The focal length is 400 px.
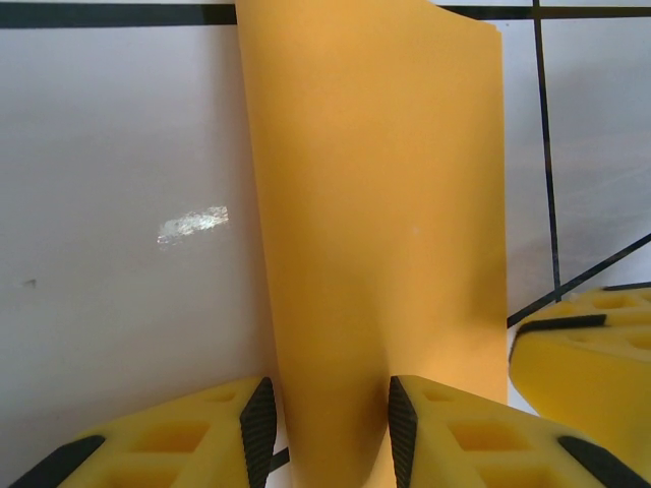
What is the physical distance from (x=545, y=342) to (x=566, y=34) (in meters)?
0.11

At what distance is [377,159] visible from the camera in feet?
0.31

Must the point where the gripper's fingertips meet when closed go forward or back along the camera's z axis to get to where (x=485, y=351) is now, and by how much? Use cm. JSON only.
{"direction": "forward", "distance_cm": 3.7}

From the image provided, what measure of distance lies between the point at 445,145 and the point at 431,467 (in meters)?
0.08

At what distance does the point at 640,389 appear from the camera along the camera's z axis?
81 mm

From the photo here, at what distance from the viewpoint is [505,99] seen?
12.8 cm

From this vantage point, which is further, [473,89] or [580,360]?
[473,89]

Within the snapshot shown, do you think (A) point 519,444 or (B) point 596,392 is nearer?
(A) point 519,444

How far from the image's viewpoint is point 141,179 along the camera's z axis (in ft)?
0.25

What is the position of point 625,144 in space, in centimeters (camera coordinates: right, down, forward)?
(12.9, -4.4, 17.1)

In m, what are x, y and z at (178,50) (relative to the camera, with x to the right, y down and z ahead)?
(-0.028, -0.038, 0.077)

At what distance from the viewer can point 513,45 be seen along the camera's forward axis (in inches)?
5.02

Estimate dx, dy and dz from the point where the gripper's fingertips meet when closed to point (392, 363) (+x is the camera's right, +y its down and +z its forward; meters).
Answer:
(0.016, -0.004, 0.010)

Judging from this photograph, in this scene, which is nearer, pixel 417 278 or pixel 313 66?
pixel 313 66

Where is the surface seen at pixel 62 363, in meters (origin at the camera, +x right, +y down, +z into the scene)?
(-0.047, 0.021, 0.072)

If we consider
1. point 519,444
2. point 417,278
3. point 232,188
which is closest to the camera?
point 519,444

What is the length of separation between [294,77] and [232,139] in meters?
0.02

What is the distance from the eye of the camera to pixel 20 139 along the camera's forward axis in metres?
0.07

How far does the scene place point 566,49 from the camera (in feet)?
0.47

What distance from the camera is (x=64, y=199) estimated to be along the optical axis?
7.0cm

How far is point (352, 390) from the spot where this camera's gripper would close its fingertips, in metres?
0.005

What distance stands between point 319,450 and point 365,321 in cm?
3.2

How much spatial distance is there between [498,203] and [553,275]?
0.152 ft

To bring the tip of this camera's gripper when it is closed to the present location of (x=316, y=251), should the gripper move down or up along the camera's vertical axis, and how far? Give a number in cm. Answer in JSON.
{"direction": "up", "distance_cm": 3.3}

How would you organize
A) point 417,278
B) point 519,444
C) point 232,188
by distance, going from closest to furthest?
point 519,444, point 232,188, point 417,278

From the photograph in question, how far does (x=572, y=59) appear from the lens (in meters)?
0.14

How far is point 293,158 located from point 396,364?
59mm
